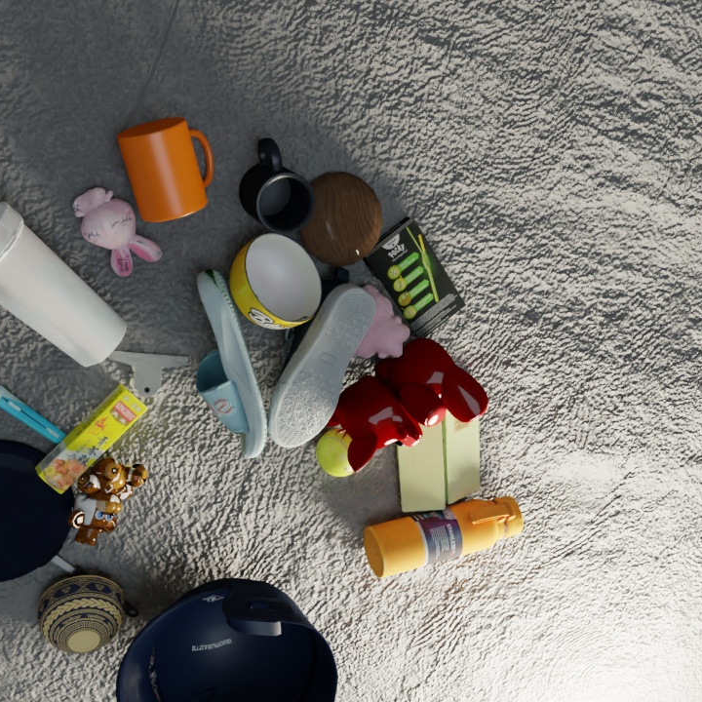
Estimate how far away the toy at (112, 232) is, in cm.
102.1
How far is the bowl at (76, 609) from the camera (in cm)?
116.4
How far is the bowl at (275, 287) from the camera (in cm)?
108.4
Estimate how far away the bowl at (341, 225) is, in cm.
110.2
